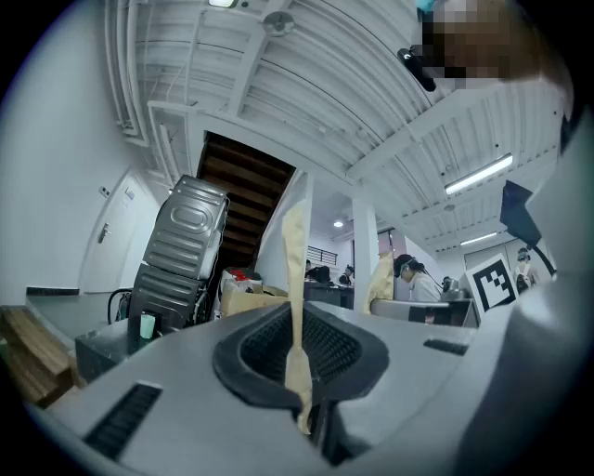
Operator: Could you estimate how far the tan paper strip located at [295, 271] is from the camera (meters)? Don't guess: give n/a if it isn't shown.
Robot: 0.08 m
